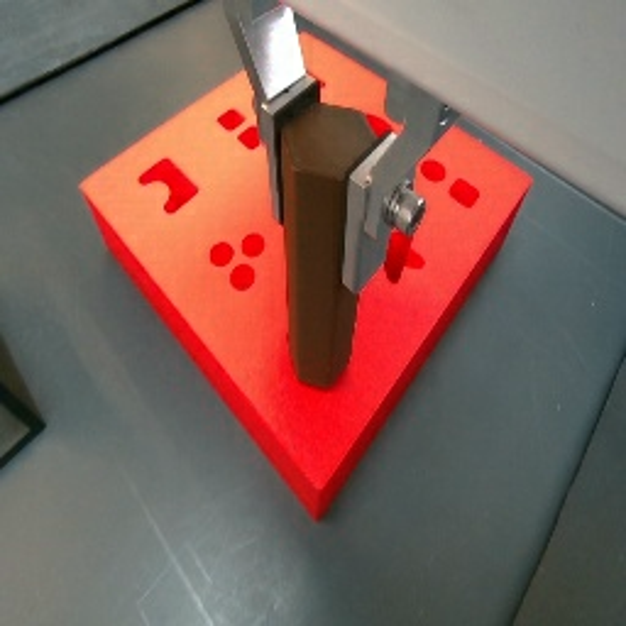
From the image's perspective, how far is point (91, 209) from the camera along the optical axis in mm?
264

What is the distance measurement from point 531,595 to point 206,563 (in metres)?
0.167

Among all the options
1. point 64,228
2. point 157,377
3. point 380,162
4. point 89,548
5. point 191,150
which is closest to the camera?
point 380,162

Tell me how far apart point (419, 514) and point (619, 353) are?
0.175 meters

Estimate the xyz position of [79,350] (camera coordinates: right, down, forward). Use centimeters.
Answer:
(-15.5, 2.0, 25.9)

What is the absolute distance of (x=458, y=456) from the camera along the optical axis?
0.757 ft

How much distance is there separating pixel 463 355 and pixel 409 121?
0.190 m

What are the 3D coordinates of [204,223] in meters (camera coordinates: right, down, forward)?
(-0.065, -0.043, 0.245)

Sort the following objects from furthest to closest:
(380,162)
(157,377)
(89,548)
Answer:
(157,377) → (89,548) → (380,162)

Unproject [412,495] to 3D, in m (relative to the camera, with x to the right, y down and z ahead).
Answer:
(0.062, 0.080, 0.221)

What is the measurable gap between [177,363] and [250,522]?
94 mm

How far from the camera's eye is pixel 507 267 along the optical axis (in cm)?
29.6

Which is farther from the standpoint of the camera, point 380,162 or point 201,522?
point 201,522

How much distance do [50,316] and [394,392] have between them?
24.2 centimetres

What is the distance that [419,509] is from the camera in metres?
0.217

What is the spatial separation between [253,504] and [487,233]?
0.633ft

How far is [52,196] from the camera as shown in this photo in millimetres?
324

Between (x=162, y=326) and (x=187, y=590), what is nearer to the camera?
(x=187, y=590)

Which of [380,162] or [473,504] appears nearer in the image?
[380,162]

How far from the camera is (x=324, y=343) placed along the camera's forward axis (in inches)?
6.86

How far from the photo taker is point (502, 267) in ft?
0.972

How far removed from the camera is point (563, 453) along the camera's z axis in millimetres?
233

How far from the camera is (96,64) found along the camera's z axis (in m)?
0.416
